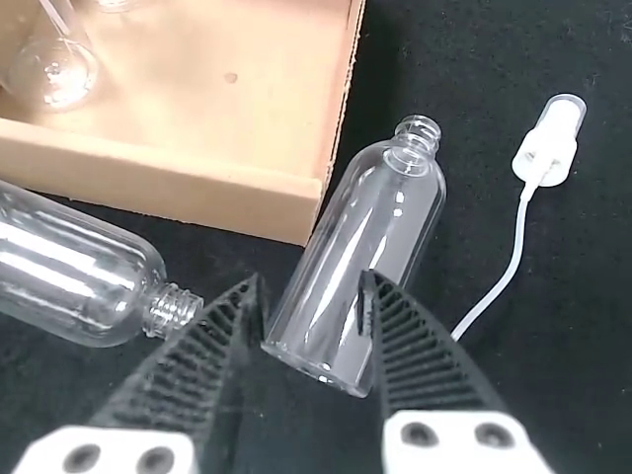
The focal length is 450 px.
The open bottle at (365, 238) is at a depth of 15.9cm.
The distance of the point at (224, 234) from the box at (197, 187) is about 4.1cm.
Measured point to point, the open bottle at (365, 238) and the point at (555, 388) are 9.8cm apart.
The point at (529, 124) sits 21.8cm from the camera.
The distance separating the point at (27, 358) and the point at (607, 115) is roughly 28.1cm.
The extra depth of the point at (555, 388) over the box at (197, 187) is 2.3cm.
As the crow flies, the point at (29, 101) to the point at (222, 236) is 10.8cm.
